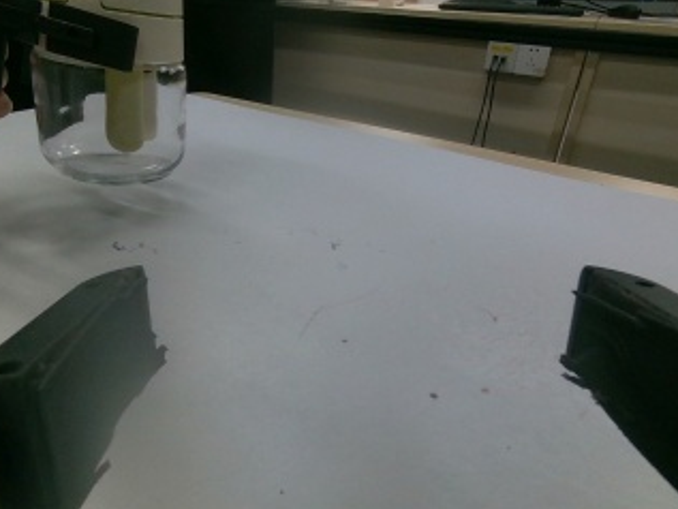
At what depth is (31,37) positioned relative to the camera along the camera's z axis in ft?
0.691

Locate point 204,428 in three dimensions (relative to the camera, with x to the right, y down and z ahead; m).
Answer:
(-0.049, 0.064, 0.168)

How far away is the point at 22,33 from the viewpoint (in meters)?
0.209

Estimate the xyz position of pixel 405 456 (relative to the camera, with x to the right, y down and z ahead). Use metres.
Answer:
(0.023, 0.070, 0.163)

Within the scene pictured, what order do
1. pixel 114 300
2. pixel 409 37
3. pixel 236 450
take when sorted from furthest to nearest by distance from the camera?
pixel 409 37 > pixel 236 450 > pixel 114 300

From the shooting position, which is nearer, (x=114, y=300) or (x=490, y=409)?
(x=114, y=300)

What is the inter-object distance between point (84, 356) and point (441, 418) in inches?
5.62

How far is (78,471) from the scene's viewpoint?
0.212ft

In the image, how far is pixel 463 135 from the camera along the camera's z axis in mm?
1509

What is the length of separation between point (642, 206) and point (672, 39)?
3.728ft

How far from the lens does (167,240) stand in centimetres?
28.3

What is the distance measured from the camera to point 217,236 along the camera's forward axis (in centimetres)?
28.9

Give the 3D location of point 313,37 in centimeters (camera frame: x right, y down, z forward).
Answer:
(-8.9, -74.9, 159.5)

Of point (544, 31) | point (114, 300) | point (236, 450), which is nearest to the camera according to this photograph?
point (114, 300)

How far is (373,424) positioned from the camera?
173mm

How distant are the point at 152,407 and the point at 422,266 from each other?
162 millimetres

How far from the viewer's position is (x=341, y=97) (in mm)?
1644

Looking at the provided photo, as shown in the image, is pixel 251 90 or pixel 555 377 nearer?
pixel 555 377

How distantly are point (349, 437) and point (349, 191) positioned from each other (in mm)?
223

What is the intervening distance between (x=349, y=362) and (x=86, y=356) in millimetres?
144

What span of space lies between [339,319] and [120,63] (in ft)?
0.556

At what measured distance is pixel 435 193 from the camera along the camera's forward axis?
364 millimetres

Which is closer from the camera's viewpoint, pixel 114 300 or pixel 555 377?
pixel 114 300
